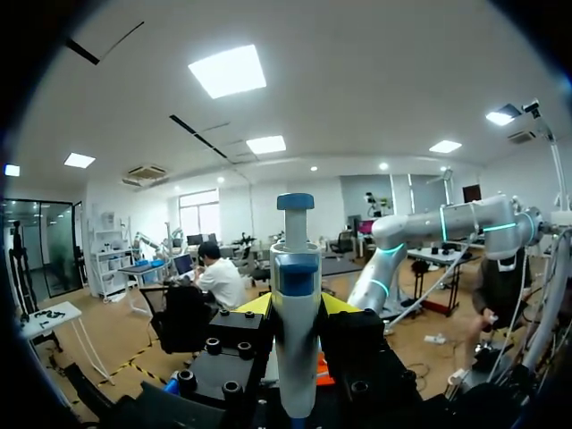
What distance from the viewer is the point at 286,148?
336.5 centimetres

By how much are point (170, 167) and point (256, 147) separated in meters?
1.947

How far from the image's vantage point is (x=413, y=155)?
11.944 feet

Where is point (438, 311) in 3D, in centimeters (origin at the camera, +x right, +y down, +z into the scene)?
(181.9, 111.5, 170.2)

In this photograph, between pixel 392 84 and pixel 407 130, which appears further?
pixel 407 130

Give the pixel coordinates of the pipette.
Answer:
[296, 294]

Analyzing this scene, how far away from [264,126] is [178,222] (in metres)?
4.704

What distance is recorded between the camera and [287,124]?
7.986ft

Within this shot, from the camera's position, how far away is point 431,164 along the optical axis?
4.063m

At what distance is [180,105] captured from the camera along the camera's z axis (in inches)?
59.10

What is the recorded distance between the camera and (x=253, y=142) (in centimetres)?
282.3

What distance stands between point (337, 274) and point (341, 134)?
227.1 cm

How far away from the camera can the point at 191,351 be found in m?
0.948

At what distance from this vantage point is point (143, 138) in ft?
5.936

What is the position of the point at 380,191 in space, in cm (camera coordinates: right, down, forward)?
(266.7, -99.8, 546.2)

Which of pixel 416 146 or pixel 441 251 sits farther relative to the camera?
pixel 416 146

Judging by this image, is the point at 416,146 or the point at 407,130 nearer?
the point at 407,130

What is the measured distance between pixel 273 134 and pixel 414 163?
3.764 m
